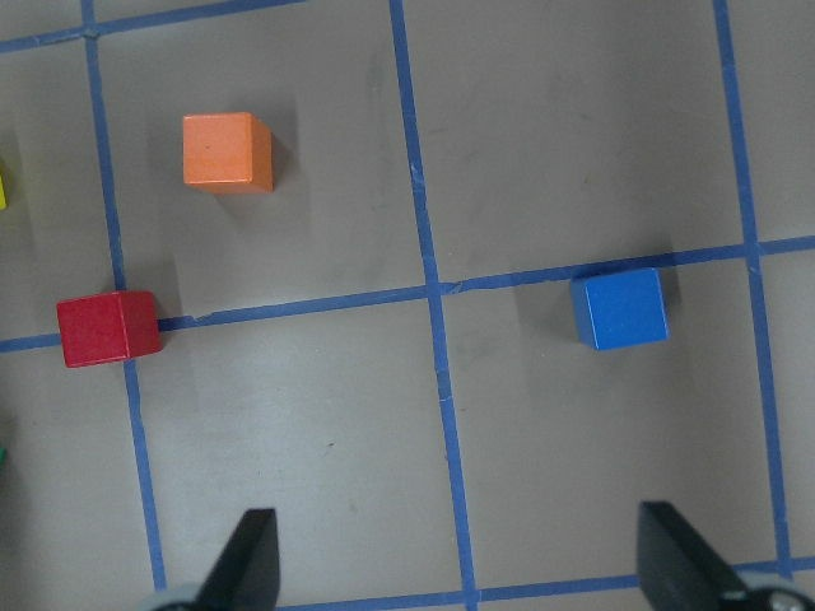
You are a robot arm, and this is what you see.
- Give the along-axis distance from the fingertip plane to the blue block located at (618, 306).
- Approximately 9.5 inches
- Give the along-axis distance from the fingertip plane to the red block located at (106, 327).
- Approximately 10.3 inches
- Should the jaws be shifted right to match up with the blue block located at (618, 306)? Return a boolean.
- True
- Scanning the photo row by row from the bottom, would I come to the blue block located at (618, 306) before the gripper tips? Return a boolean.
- False
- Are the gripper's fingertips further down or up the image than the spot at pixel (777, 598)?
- Up
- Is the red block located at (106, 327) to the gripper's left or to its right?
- Left
